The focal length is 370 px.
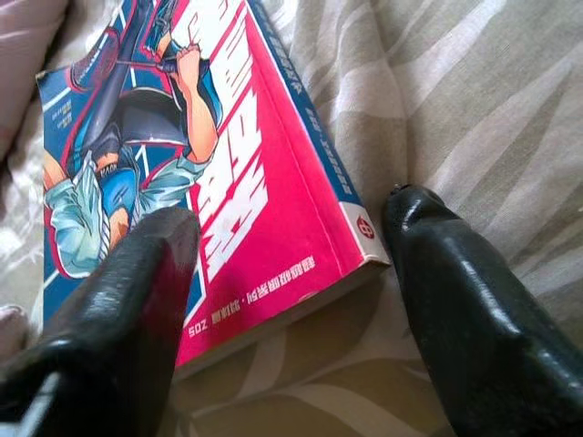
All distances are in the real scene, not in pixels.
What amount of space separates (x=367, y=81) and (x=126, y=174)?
11.2cm

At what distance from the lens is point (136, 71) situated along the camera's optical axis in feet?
0.60

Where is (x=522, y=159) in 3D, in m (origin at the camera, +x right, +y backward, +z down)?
(0.054, -0.083, -0.013)

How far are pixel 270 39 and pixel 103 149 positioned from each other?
10.5 centimetres

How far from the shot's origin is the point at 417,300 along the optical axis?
0.274 ft

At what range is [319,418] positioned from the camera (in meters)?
0.11

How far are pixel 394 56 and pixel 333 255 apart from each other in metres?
0.06

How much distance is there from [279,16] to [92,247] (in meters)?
0.12

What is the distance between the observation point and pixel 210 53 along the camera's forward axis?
0.482 ft

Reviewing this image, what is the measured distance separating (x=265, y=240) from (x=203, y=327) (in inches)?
1.35

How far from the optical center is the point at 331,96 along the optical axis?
0.366 feet

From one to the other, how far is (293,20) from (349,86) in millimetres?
43

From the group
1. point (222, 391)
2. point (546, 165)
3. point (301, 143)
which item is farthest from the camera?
point (222, 391)

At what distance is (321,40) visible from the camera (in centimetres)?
11.9

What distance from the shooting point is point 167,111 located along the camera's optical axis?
15.5cm

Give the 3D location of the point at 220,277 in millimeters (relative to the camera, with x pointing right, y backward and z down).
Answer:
(-21, -112, 19)

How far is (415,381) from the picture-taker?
0.10 meters

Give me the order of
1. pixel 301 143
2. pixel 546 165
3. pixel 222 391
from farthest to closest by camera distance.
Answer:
1. pixel 222 391
2. pixel 301 143
3. pixel 546 165

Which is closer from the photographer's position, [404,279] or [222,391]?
[404,279]

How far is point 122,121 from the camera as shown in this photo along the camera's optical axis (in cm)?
17.6

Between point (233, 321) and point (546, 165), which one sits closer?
point (546, 165)

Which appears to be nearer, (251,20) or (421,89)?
(421,89)

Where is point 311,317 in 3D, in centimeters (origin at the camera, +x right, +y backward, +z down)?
(0.7, -10.7, 3.0)
